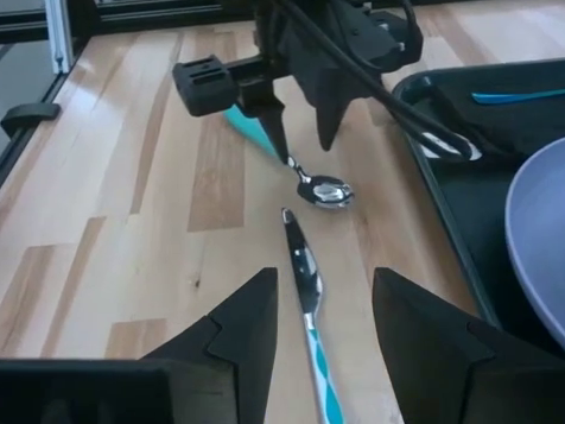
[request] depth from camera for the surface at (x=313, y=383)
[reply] 0.225m
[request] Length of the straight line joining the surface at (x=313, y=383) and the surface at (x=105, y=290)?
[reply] 0.161m
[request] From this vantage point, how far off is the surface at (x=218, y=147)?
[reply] 0.378m
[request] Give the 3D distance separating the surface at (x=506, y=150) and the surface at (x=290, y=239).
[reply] 0.201m
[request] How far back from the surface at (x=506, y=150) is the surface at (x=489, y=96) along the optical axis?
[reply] 0.061m
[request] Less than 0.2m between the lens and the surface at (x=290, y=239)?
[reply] nope
